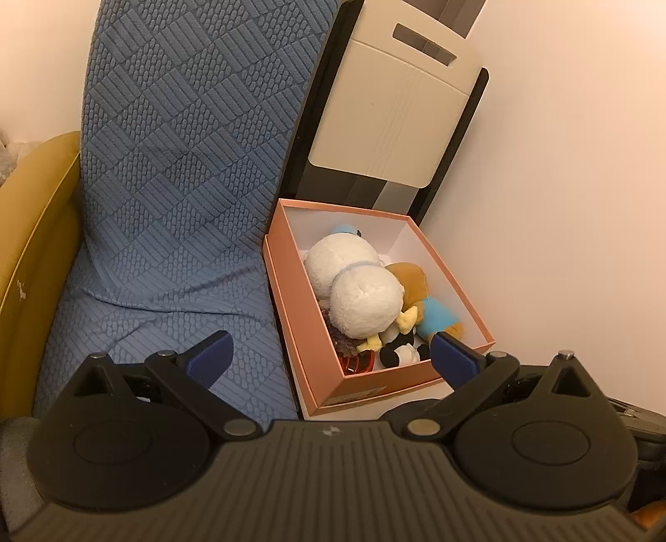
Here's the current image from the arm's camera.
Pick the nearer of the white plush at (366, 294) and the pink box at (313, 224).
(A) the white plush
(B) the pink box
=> A
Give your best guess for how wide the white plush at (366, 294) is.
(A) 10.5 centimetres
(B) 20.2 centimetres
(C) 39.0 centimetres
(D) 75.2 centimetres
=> A
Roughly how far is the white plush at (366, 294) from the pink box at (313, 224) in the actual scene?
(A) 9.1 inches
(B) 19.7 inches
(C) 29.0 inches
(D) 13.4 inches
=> A
